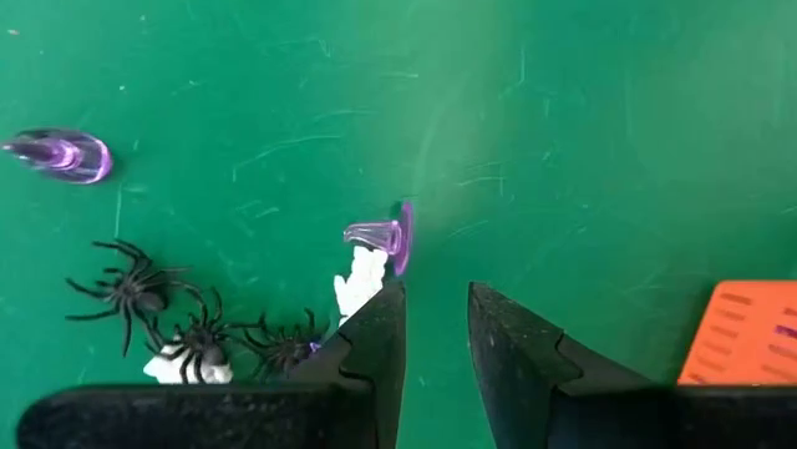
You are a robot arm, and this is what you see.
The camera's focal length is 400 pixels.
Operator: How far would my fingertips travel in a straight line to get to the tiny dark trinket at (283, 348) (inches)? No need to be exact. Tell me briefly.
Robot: About 2 in.
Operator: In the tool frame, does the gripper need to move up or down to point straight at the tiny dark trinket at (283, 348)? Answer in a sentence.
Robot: The gripper should go down.
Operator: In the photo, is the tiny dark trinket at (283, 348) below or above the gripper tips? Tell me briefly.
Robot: The tiny dark trinket at (283, 348) appears below the gripper tips in the photo.
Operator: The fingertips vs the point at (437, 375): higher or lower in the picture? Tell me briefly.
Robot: The fingertips are higher in the picture.
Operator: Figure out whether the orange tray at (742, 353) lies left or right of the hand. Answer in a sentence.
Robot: The answer is right.
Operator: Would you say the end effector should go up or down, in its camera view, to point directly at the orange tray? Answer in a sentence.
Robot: The answer is down.
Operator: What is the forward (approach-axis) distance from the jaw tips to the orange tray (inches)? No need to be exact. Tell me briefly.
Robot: Estimated 1 in.
